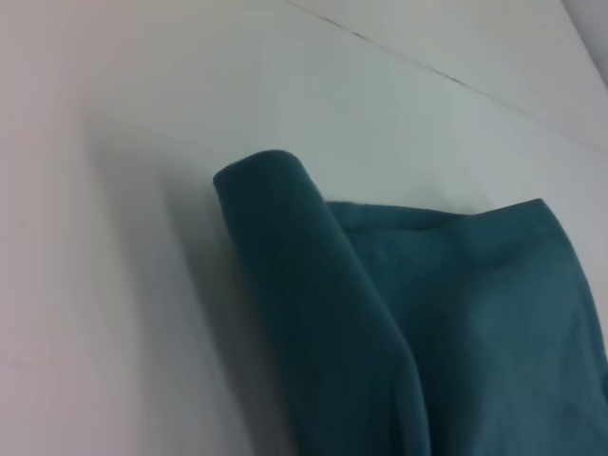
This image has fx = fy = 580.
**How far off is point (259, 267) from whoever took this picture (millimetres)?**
Depth: 218 mm.

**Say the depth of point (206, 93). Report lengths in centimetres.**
I'd say 28.1 cm.

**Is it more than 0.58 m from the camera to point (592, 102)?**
yes

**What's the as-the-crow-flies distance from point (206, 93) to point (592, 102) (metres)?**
Around 0.638 m, point to point.

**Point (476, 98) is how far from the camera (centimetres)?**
Somewhere near 50.2 cm.

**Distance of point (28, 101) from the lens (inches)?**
Close to 8.6 in.

